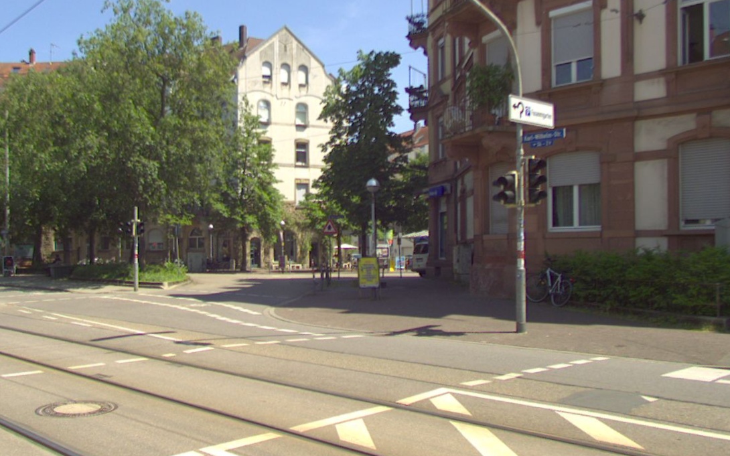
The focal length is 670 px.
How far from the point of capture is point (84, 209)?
34.4 metres

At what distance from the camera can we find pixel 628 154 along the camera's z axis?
17.8 meters

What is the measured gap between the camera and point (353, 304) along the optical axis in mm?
20169

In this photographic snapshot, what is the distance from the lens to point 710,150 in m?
17.1

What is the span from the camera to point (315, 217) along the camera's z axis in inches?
1924

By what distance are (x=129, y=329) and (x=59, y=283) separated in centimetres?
2427

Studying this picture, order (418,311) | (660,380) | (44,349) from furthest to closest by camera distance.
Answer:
(418,311), (44,349), (660,380)

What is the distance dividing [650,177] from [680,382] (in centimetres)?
1010

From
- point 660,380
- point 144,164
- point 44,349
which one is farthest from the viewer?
point 144,164

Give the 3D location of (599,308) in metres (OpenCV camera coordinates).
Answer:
(5.03, 1.73, 15.80)

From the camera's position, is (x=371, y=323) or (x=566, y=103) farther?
(x=566, y=103)

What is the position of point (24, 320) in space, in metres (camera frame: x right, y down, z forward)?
(-7.90, 2.09, 14.43)

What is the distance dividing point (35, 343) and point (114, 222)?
25502mm

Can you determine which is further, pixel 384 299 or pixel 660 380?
pixel 384 299

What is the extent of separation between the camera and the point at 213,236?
168 ft

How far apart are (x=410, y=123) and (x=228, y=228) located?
19.0m

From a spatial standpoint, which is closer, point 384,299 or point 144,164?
point 384,299

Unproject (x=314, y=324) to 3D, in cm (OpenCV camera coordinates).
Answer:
(-119, 215, 1531)

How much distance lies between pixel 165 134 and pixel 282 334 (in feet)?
59.4

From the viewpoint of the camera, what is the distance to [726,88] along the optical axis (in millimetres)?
16660

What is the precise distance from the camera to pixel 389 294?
2345 centimetres

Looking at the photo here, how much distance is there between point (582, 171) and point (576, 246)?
1886 mm

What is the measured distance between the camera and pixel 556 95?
62.0 ft
